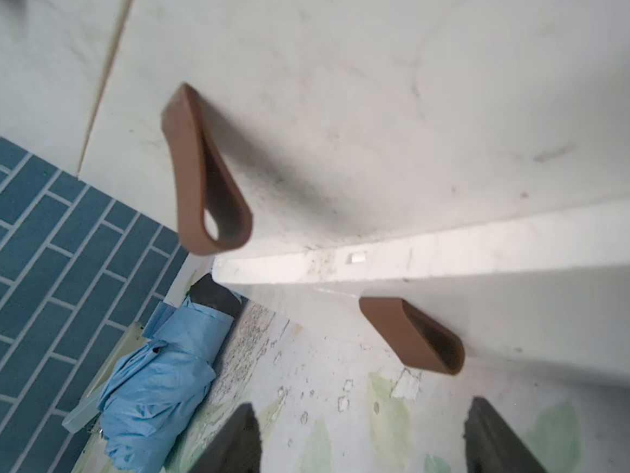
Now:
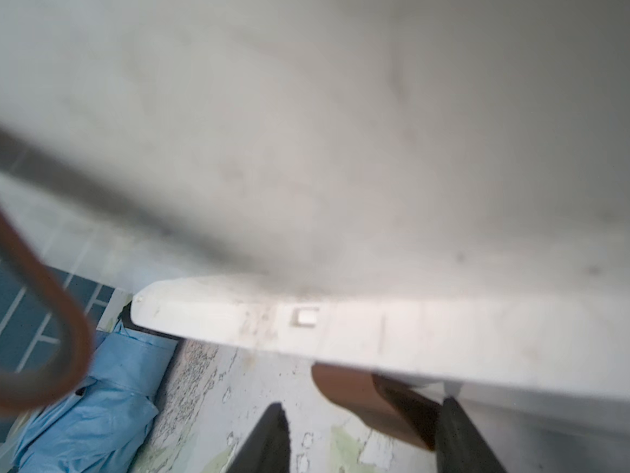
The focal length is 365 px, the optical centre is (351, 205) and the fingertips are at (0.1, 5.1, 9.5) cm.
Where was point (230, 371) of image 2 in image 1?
[280, 339]
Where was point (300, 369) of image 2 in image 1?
[342, 332]
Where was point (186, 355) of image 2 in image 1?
[241, 330]
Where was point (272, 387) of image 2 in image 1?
[318, 348]
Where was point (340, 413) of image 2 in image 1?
[376, 361]
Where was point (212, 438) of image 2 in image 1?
[265, 392]
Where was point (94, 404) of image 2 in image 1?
[166, 362]
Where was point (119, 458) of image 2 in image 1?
[183, 410]
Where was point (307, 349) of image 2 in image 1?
[358, 276]
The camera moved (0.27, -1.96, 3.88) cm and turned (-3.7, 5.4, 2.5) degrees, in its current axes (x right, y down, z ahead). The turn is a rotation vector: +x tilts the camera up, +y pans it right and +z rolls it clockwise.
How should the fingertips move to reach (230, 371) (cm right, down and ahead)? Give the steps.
Match in image 1: (280, 339)
Lens distortion: small
With the camera's turn undone = (280, 339) rotated by (3.7, -5.4, -2.5) degrees = (251, 319)
Shift in y = 319 − 371 = -52 px
Pixels from centre = 319 − 205 = 114 px
Depth = (focal length × move down − pixels from centre × move ahead) ÷ shift = (365 × (-1.96) − 114 × 3.88) ÷ (-52) = (-715.4 − 442.32) ÷ (-52) = -1157.72 ÷ (-52) = 22.3 cm
Right of the camera ≈ -7.4 cm
Down from the camera ≈ 9.4 cm
From the fingertips = (right, down, depth) − fingertips = (-7.4, 9.4, 22.3) − (0.1, 5.1, 9.5) = (-7.5, 4.3, 12.8) cm
If I closed now, would that point be between the fingertips? no
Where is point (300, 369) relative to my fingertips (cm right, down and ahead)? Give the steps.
Match in image 1: (342, 332)
Lens distortion: small
With the camera's turn undone = (342, 332) rotated by (3.7, -5.4, -2.5) degrees = (313, 308)
Shift in y = 308 − 369 = -61 px
Pixels from centre = 308 − 205 = 103 px
Depth = (focal length × move down − pixels from centre × move ahead) ÷ shift = (365 × (-1.96) − 103 × 3.88) ÷ (-61) = (-715.4 − 399.64) ÷ (-61) = -1115.04 ÷ (-61) = 18.3 cm
Right of the camera ≈ -2.6 cm
Down from the camera ≈ 7.7 cm
From the fingertips = (right, down, depth) − fingertips = (-2.6, 7.7, 18.3) − (0.1, 5.1, 9.5) = (-2.7, 2.6, 8.8) cm
If I closed now, would that point be between the fingertips? no
